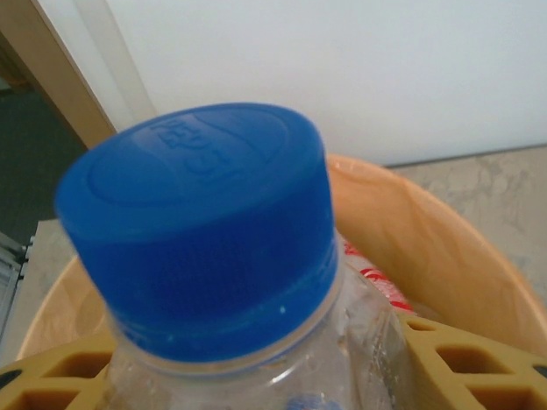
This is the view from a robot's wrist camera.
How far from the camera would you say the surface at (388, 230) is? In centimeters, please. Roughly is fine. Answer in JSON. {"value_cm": 25}
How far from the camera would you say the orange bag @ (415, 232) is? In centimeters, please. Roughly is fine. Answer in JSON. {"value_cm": 23}
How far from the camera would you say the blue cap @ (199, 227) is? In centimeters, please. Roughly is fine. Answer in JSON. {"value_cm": 5}
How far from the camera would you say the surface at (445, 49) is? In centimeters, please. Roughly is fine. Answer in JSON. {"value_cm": 42}
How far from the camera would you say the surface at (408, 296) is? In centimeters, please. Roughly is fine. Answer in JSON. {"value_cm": 27}
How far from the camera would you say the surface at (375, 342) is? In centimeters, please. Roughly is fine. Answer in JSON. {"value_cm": 6}
